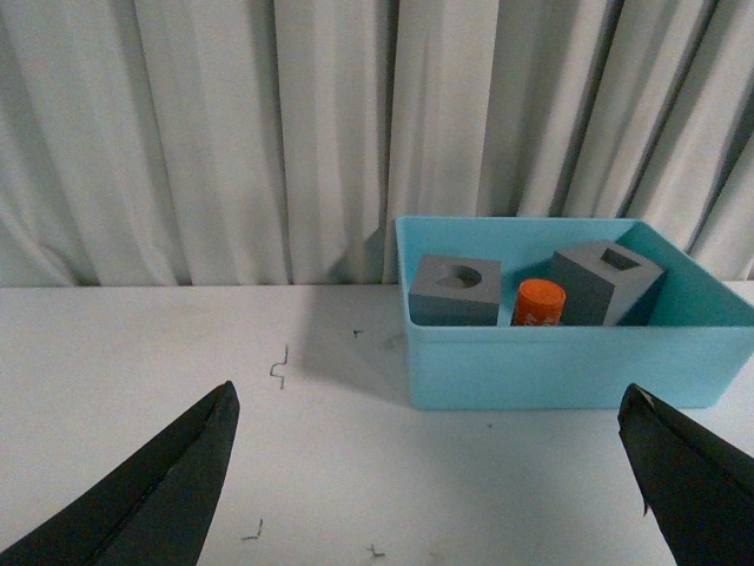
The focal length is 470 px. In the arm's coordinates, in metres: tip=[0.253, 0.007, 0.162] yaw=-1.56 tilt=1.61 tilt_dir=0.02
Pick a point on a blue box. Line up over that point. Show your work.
Blue box: pixel (467, 377)
Spot straight below the gripper: below the picture
Offset right in the picture ≈ 0.078 m
Offset up in the picture ≈ 0.253 m
Picture right, in the arm's axes = (cos(yaw), sin(yaw)) = (cos(-1.56), sin(-1.56)) = (0.011, -1.000)
Picture up, in the arm's axes = (-sin(yaw), cos(yaw)) = (1.000, 0.011)
Move = offset right × picture right + offset up × picture up = 0.078 × (0.011, -1.000) + 0.253 × (1.000, 0.011) = (0.254, -0.075) m
Target = tip + move = (0.253, 0.007) + (0.254, -0.075) = (0.507, -0.068) m
Distance to move = √(0.254² + (-0.075)²) = 0.265 m
Already lined up (within 0.02 m)? 0.265 ≥ 0.02, so no
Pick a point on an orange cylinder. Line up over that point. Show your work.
Orange cylinder: pixel (540, 300)
Spot straight below the gripper: below the picture
Offset right in the picture ≈ 0.155 m
Offset up in the picture ≈ 0.322 m
Picture right, in the arm's axes = (cos(yaw), sin(yaw)) = (cos(-1.56), sin(-1.56)) = (0.011, -1.000)
Picture up, in the arm's axes = (-sin(yaw), cos(yaw)) = (1.000, 0.011)
Move = offset right × picture right + offset up × picture up = 0.155 × (0.011, -1.000) + 0.322 × (1.000, 0.011) = (0.324, -0.151) m
Target = tip + move = (0.253, 0.007) + (0.324, -0.151) = (0.577, -0.144) m
Distance to move = √(0.324² + (-0.151)²) = 0.357 m
Already lined up (within 0.02 m)? 0.357 ≥ 0.02, so no
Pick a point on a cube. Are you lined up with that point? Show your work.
Cube: pixel (454, 291)
Spot straight below the gripper: below the picture
Offset right in the picture ≈ 0.070 m
Offset up in the picture ≈ 0.323 m
Picture right, in the arm's axes = (cos(yaw), sin(yaw)) = (cos(-1.56), sin(-1.56)) = (0.011, -1.000)
Picture up, in the arm's axes = (-sin(yaw), cos(yaw)) = (1.000, 0.011)
Move = offset right × picture right + offset up × picture up = 0.070 × (0.011, -1.000) + 0.323 × (1.000, 0.011) = (0.324, -0.066) m
Target = tip + move = (0.253, 0.007) + (0.324, -0.066) = (0.577, -0.059) m
Distance to move = √(0.324² + (-0.066)²) = 0.331 m
Lined up (within 0.02 m)? 0.331 ≥ 0.02, so no
